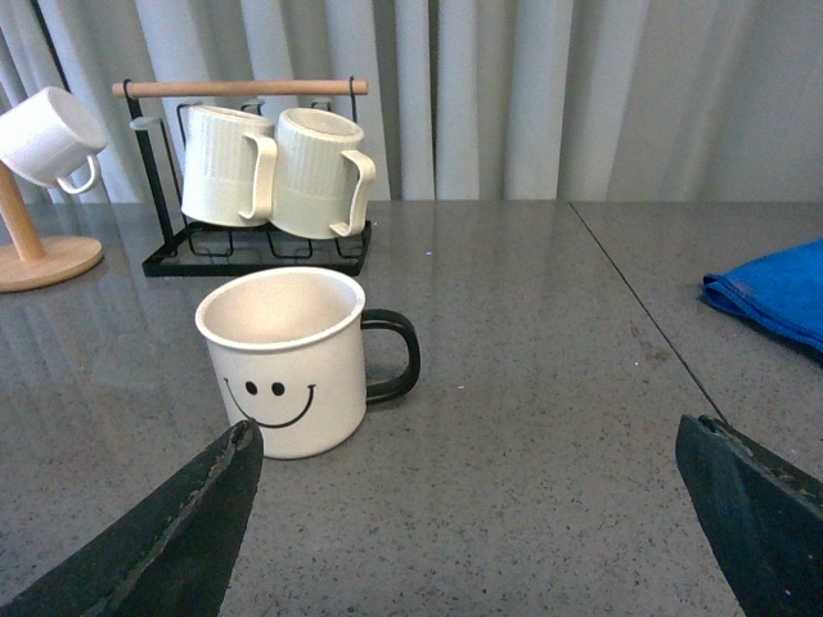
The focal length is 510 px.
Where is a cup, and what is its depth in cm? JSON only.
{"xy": [280, 328], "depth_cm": 33.2}
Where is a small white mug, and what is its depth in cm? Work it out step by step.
Position in the image: (229, 144)
Edges: (226, 225), (234, 111)
Apparent span = √((234 - 226)² + (225 - 111)²) = 114 px
Actual span ≈ 10.0 cm
Distance from the camera = focal length · actual span / apparent span = 510 · 10.0 / 114 = 44.7 cm
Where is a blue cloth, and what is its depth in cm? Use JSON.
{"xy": [776, 289], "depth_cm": 42.3}
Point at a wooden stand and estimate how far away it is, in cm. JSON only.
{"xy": [32, 262], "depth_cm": 53.2}
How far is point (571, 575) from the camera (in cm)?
23.8
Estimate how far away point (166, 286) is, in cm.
50.3
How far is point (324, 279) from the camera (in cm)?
32.3
